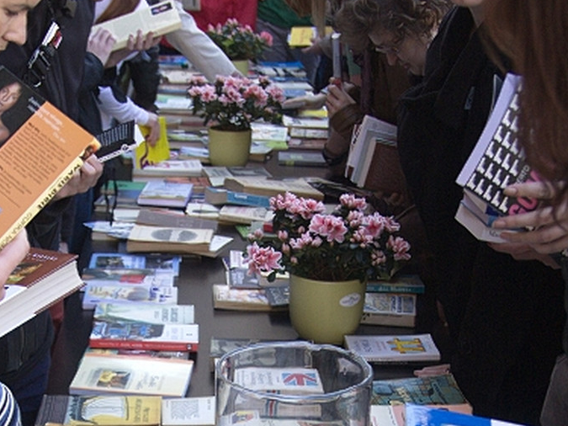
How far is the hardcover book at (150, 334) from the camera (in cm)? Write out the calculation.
Endpoints: (90, 333), (199, 337)
Physical span ≈ 25.4 cm
Span in pixels = √((199 - 90)² + (337 - 333)²) = 109 px
Focal length ≈ 900 px
Distance from the camera = focal length × physical span / span in pixels = 900 × 25.4 / 109 = 209.7 cm
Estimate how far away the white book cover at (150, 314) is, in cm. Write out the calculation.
Endpoints: (93, 311), (194, 314)
Physical span ≈ 25.2 cm
Span in pixels = √((194 - 93)² + (314 - 311)²) = 101 px
Distance from the camera = focal length × physical span / span in pixels = 900 × 25.2 / 101 = 224.6 cm
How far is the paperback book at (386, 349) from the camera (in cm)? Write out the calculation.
Endpoints: (346, 348), (436, 346)
Physical span ≈ 20.6 cm
Span in pixels = √((436 - 346)² + (348 - 346)²) = 90 px
Distance from the camera = focal length × physical span / span in pixels = 900 × 20.6 / 90 = 206.0 cm
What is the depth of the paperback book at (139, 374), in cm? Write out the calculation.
Endpoints: (75, 372), (191, 375)
Physical span ≈ 24.9 cm
Span in pixels = √((191 - 75)² + (375 - 372)²) = 116 px
Distance from the camera = focal length × physical span / span in pixels = 900 × 24.9 / 116 = 193.2 cm
